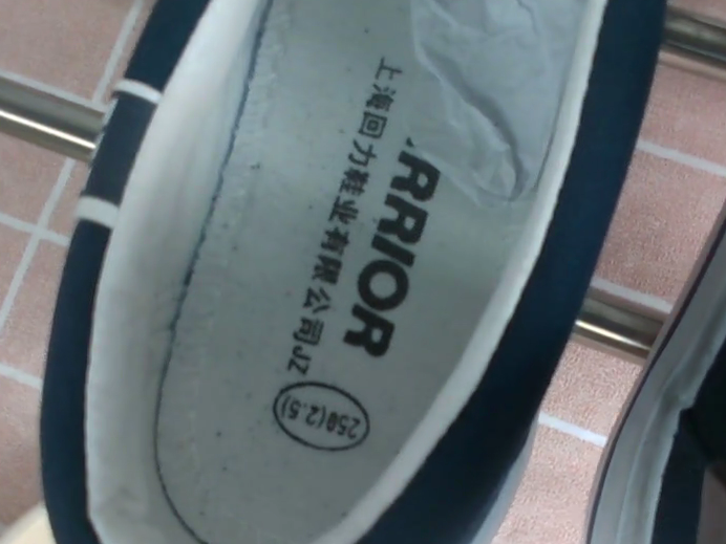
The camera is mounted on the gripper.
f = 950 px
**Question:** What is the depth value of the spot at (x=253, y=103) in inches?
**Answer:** 5.9 inches

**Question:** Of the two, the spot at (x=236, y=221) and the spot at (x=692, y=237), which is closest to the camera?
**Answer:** The spot at (x=236, y=221)

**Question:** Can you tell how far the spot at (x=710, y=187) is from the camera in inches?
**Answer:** 10.1 inches

